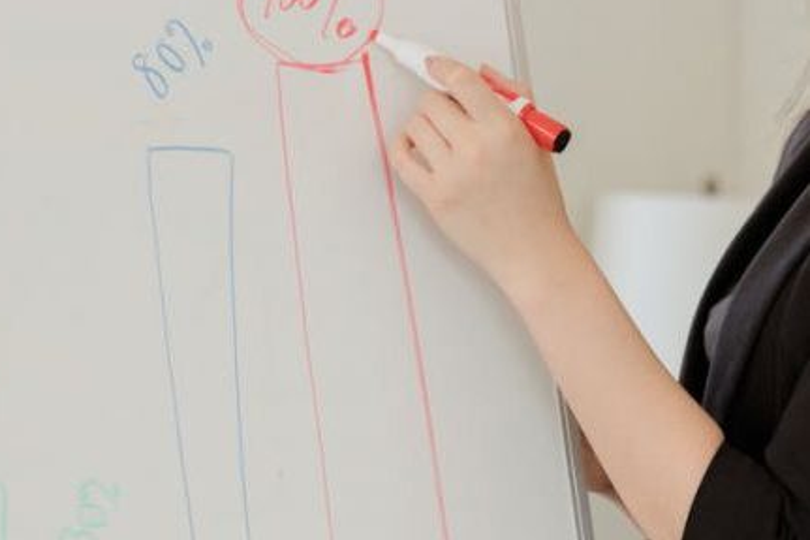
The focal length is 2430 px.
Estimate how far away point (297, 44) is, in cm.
140.7
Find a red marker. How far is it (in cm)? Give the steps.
Position in the image: (512, 96)
Edges: (378, 36), (570, 140)
Apparent size = sqrt((570 - 378)^2 + (140 - 36)^2) = 218 px
Actual size: about 12.8 cm
Distance from the camera = focal length * actual size / apparent size = 2430 * 12.8 / 218 = 142.7 cm
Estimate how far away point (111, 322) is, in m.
1.344
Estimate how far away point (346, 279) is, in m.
1.421
